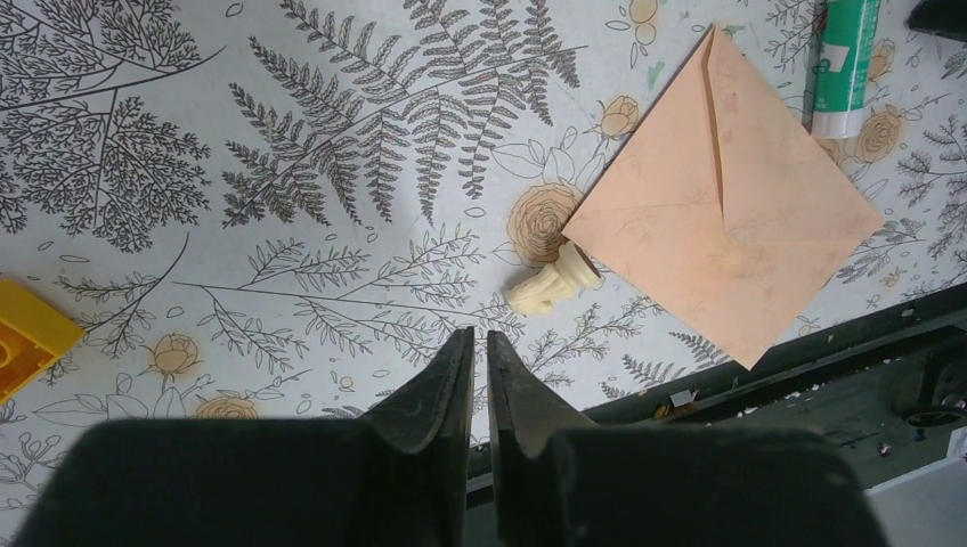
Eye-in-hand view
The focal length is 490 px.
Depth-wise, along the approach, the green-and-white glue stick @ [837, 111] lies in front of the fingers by 5 inches.
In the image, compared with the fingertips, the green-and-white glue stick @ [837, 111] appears higher.
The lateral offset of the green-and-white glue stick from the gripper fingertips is 7 inches right.
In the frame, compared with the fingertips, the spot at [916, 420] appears lower.
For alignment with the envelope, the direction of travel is right.
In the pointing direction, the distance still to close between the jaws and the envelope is 4 inches.
